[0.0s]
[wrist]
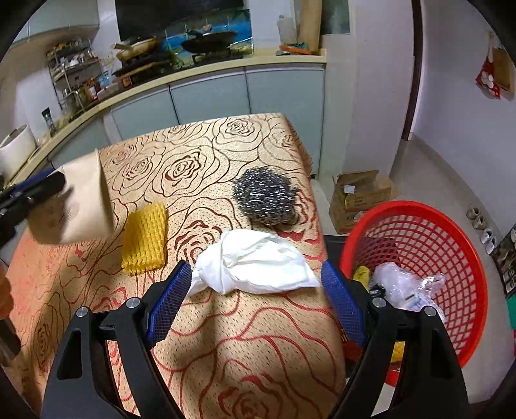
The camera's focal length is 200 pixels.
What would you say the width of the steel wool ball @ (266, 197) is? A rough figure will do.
Approximately 53 mm.
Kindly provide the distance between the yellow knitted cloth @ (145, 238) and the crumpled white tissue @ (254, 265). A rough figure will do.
Looks like 114 mm.
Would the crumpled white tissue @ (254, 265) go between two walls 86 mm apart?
Yes.
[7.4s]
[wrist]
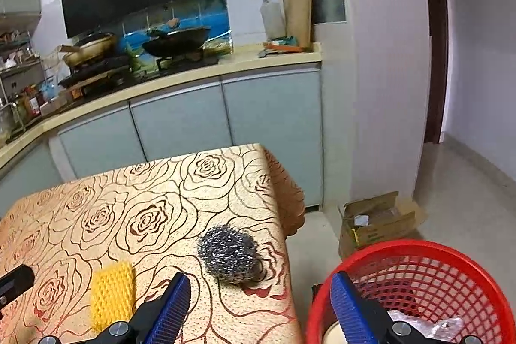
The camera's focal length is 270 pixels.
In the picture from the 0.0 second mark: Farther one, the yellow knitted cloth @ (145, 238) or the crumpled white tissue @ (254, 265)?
It's the yellow knitted cloth.
